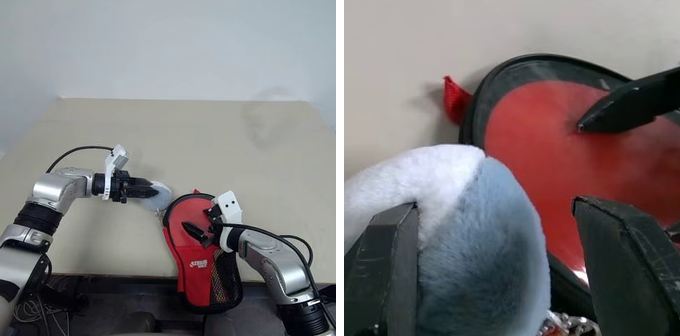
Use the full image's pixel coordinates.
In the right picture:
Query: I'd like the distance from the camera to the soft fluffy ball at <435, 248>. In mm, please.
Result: About 96 millimeters.
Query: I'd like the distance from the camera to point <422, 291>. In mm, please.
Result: About 94 millimeters.
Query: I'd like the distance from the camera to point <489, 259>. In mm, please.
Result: About 100 millimeters.
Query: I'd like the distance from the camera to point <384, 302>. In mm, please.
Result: About 64 millimeters.
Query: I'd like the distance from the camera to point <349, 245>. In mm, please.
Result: About 92 millimeters.
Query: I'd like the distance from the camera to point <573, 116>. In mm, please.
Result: About 226 millimeters.
